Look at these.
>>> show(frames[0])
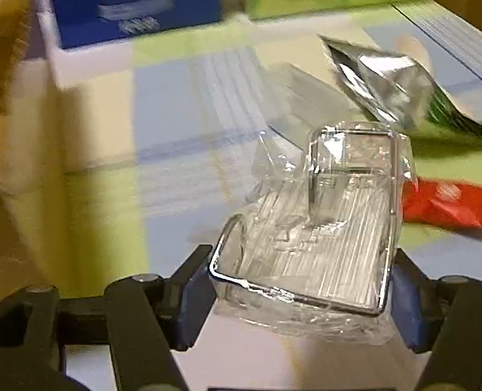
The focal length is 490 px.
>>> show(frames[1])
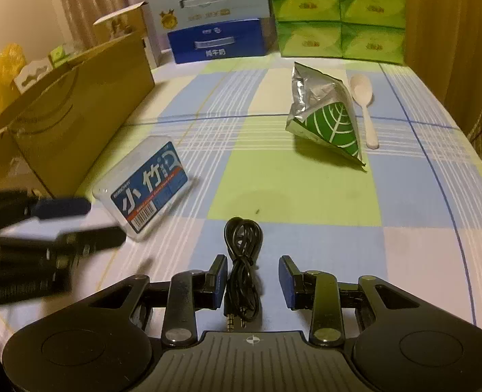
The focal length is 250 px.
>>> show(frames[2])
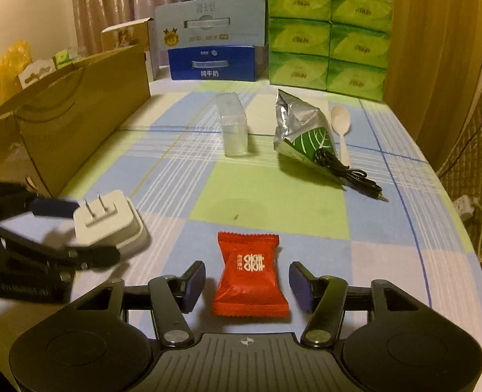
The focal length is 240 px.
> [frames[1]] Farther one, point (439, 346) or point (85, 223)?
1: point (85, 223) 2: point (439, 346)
1: point (85, 223)
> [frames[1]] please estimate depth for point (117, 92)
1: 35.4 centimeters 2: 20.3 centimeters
1: 35.4 centimeters
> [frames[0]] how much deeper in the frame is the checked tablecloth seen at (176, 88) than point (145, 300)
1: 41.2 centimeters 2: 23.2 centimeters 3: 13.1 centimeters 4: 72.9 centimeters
1: 41.2 centimeters
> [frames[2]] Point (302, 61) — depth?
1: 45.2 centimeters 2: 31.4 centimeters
1: 45.2 centimeters
